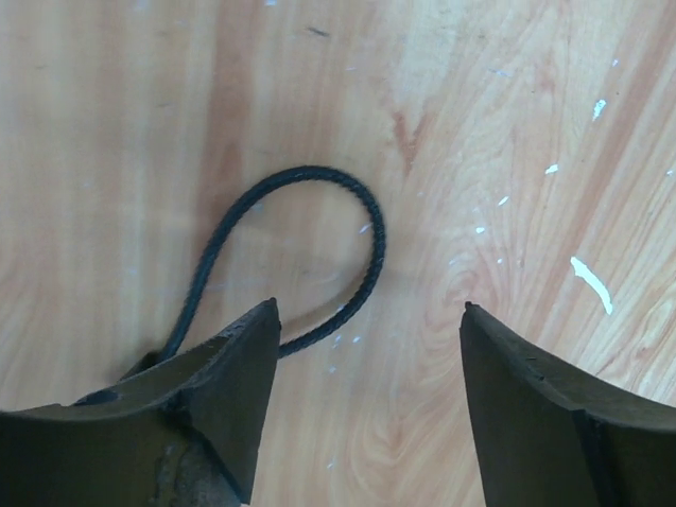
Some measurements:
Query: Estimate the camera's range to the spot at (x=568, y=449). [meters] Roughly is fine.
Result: 0.07 m
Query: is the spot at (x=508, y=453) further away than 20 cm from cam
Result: no
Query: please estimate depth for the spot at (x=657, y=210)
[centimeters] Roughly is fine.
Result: 17 cm
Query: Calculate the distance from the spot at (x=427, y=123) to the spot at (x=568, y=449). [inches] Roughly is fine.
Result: 5 in
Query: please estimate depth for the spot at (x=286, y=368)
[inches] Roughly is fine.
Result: 8 in
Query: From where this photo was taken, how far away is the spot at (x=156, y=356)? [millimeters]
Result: 197 mm
